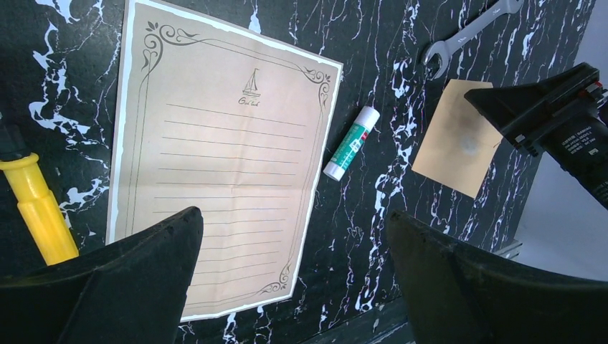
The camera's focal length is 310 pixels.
Please estimate how far the small wrench lies ahead of the gripper tips along its pointing axis.
A) 45.6 inches
B) 10.4 inches
C) 21.8 inches
B
In this image, is the glue stick less than 10 inches from the tips of the fingers?
A) Yes
B) No
A
Should the end effector go left or right so it's aligned with the small wrench?
A) left
B) right
B
